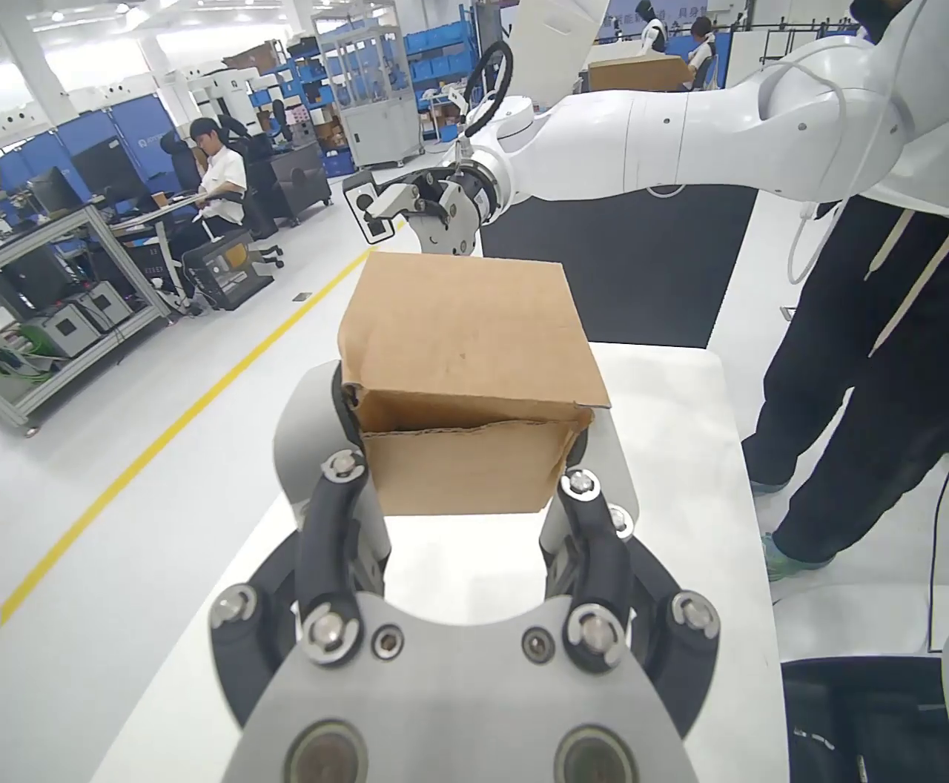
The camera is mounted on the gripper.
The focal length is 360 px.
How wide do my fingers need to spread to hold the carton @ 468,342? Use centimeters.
7.6

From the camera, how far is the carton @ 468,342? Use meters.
0.112

